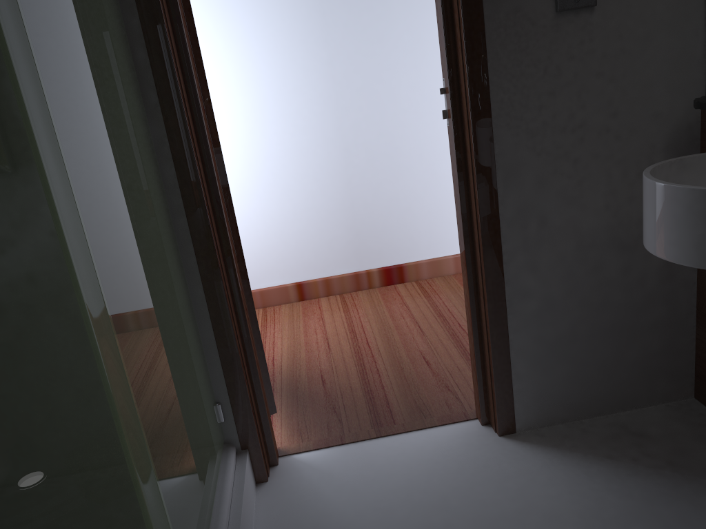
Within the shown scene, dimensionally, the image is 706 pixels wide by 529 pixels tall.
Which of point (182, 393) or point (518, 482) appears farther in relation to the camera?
point (518, 482)

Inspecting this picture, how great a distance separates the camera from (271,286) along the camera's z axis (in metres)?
3.40

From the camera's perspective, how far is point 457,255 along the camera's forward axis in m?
3.44

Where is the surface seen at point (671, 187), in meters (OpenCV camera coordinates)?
(0.65, -0.16, 1.24)

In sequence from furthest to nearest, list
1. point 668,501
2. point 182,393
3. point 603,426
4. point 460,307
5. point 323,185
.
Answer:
point 323,185 > point 460,307 > point 603,426 > point 668,501 > point 182,393

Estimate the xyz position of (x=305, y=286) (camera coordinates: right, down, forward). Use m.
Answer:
(-0.27, 0.12, 3.40)

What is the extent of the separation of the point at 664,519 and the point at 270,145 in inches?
94.5

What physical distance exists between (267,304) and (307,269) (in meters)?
0.30

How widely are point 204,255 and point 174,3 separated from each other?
66cm

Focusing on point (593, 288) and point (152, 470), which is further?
point (593, 288)

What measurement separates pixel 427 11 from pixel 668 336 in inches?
78.3

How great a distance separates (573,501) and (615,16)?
1305 millimetres

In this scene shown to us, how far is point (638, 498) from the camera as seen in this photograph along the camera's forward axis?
162 centimetres

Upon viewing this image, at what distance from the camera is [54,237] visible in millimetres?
904

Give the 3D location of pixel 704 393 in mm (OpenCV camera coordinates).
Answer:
(1122, 413, 1952)

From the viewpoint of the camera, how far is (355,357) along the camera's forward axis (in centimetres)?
266

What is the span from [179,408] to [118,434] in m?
0.39

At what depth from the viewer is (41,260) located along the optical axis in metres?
0.91

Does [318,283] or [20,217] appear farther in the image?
[318,283]

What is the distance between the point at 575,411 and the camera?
6.48 ft

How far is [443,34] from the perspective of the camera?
167cm

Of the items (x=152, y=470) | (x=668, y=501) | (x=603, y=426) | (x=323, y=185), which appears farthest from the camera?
(x=323, y=185)

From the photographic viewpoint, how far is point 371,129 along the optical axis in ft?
10.5
